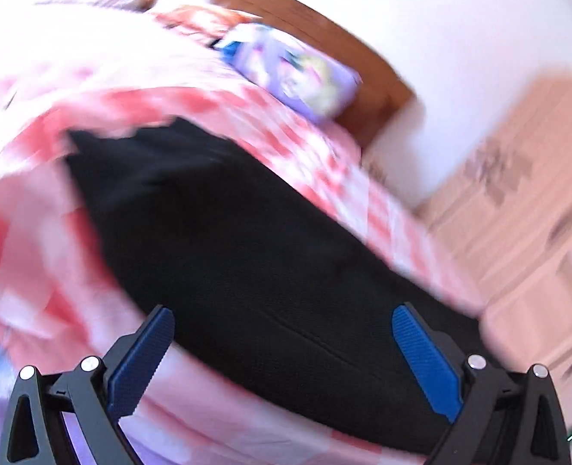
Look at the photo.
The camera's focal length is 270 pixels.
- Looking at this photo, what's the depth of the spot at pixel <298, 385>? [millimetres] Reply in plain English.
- 148 millimeters.
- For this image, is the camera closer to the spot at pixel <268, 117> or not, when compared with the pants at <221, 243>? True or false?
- False
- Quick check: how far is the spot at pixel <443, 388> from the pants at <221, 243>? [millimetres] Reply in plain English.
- It comes to 155 millimeters.
